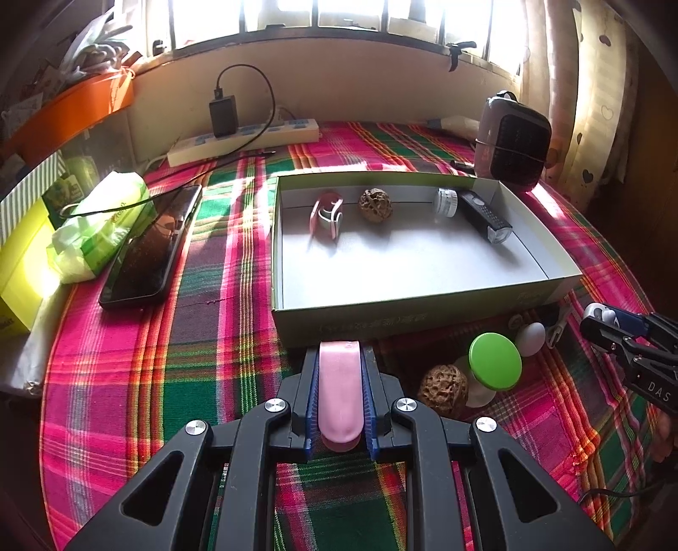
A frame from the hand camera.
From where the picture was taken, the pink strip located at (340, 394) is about 9.7 cm away.
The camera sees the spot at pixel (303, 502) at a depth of 9.1 cm.
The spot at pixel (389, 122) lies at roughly 47.9 cm from the camera.
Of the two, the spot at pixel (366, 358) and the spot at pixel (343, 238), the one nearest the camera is the spot at pixel (366, 358).
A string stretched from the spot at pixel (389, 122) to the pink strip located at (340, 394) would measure 56.6 cm.
